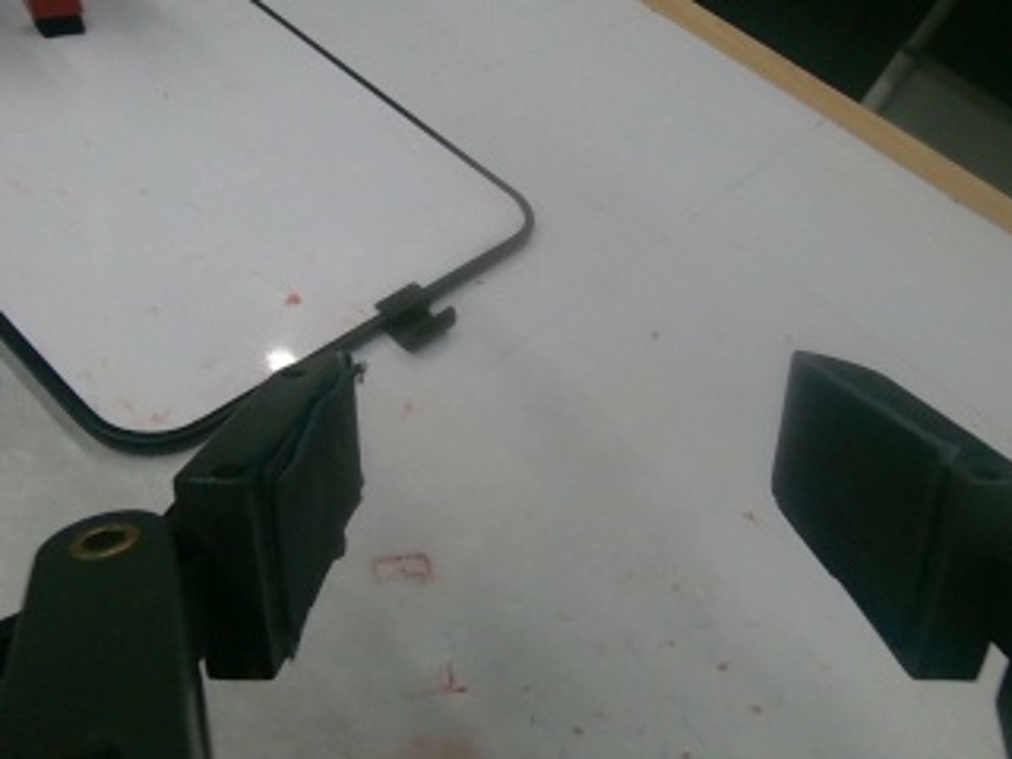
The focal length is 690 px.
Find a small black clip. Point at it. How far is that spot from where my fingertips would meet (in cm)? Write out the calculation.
Where the fingertips would meet: at (568, 419), depth ≈ 11.2 cm
Small black clip: at (415, 324), depth ≈ 20.5 cm
Forward = object depth − fingertip depth = 20.5 − 11.2 = 9.3 cm
Right of the fingertips ≈ -3.8 cm
Down from the fingertips ≈ -2.3 cm
Total distance = √(forward² + right² + down²) = √(9.3² + (-3.8)² + (-2.3)²) = 10.3 cm
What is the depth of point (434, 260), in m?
0.224
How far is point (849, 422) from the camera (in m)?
0.083
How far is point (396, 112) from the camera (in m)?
0.273
